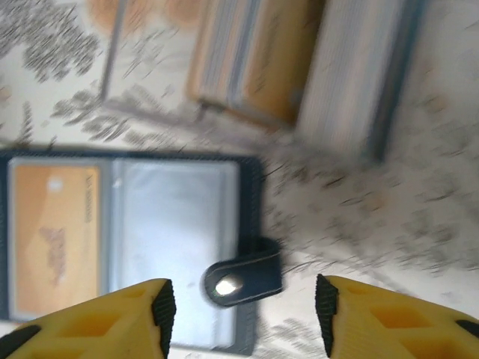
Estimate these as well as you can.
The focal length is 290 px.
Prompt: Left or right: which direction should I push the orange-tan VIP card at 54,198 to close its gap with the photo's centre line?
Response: Right

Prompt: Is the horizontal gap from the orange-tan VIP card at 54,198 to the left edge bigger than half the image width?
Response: No

